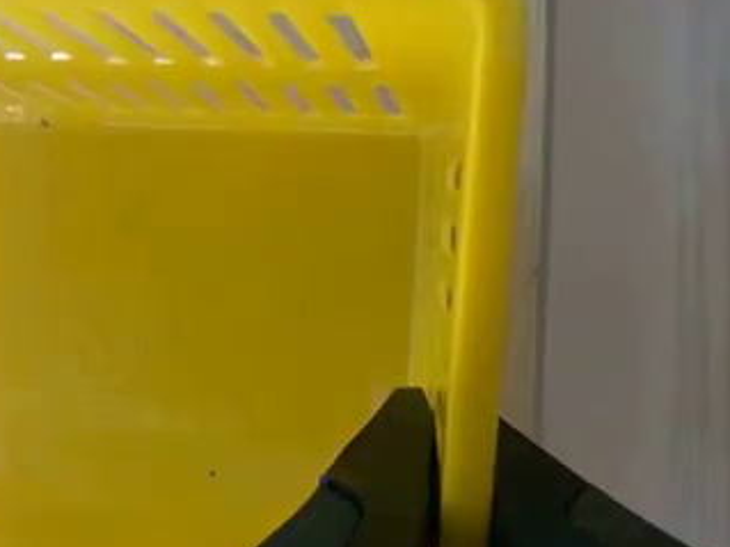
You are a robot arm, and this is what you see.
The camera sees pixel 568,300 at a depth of 26.7 cm.
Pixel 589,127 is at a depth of 26.8 cm.
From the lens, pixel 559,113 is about 27.2 cm away.
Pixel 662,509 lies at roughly 25.1 cm from the camera.
